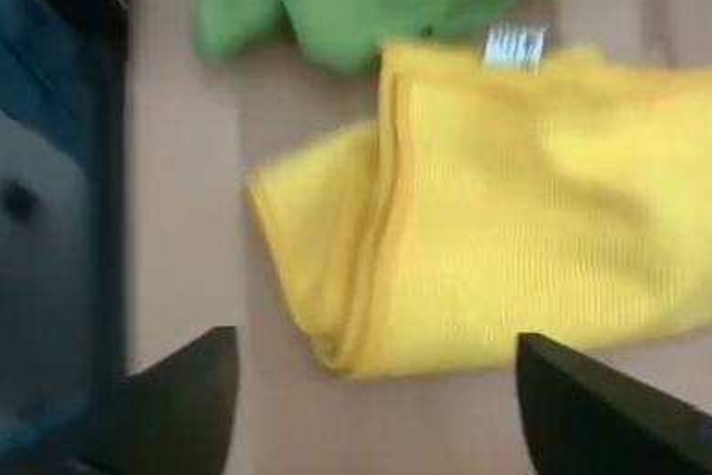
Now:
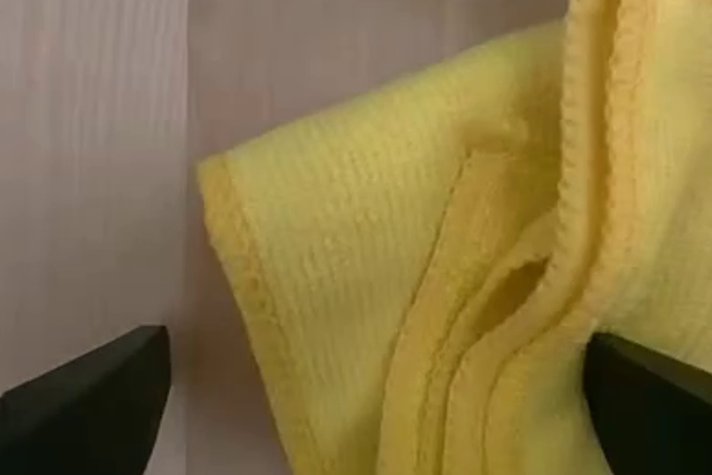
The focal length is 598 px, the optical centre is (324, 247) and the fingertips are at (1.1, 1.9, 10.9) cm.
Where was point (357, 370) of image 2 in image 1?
[314, 261]
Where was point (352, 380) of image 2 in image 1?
[312, 265]
